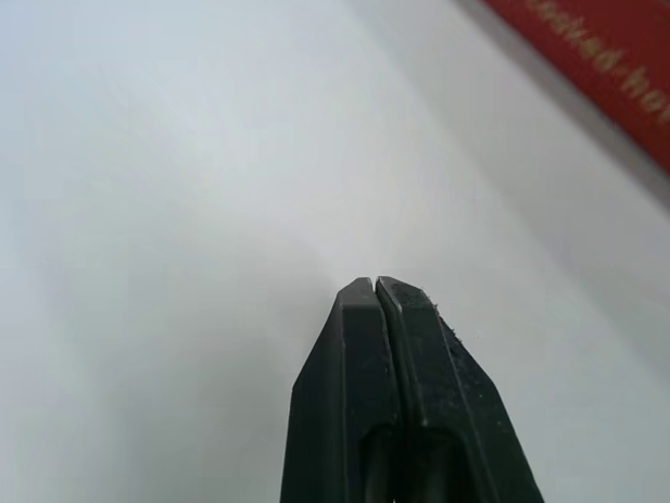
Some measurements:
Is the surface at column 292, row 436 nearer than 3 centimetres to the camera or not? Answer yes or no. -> No.
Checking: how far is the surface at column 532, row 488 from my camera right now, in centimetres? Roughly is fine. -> 5 centimetres.
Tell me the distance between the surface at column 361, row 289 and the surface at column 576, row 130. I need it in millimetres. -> 120 millimetres.
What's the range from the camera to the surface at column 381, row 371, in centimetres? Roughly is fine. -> 6 centimetres.
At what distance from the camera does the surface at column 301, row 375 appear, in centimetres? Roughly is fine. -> 7 centimetres.
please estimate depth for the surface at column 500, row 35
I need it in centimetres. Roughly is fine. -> 16 centimetres.
